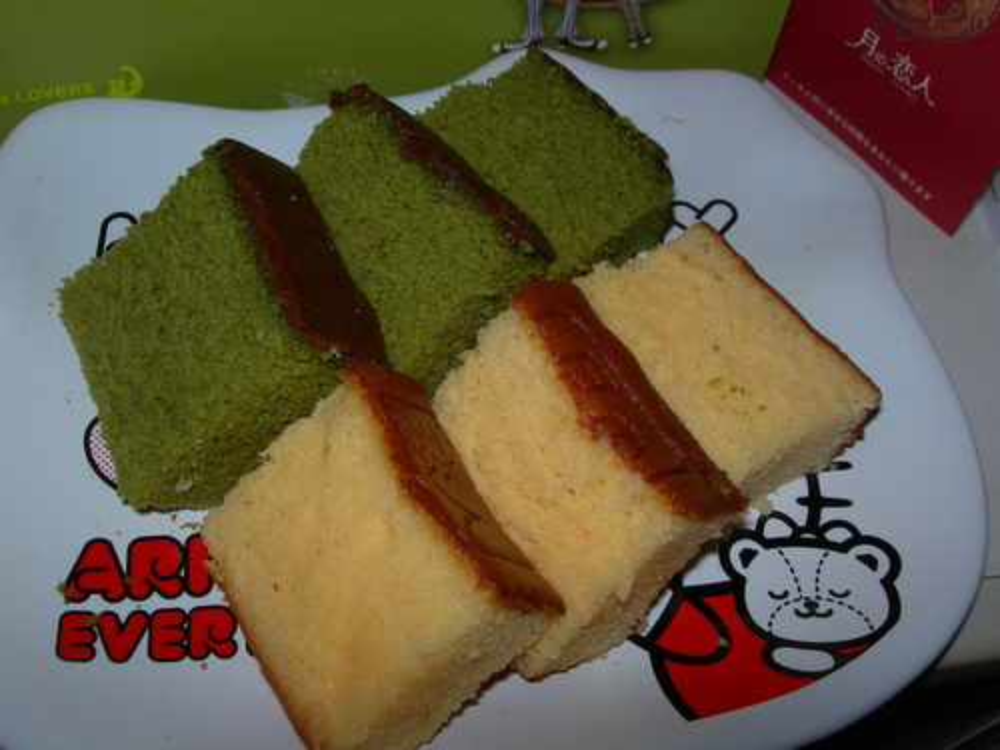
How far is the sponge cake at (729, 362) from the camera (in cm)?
25.9
